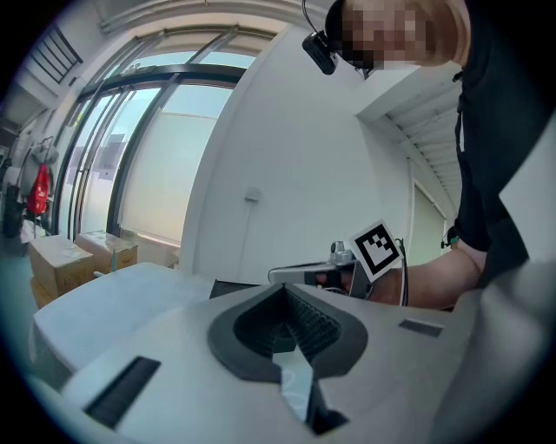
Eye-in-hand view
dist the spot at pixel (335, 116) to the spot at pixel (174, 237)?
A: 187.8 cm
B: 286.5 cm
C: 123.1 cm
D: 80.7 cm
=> A
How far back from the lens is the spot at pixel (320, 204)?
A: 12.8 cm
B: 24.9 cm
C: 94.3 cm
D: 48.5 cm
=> C
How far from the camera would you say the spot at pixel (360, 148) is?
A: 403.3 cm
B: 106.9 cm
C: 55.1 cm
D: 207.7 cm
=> B
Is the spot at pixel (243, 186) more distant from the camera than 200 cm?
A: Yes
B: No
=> B
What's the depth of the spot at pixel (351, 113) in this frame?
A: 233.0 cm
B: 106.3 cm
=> B
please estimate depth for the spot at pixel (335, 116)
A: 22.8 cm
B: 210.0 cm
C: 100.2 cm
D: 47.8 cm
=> C
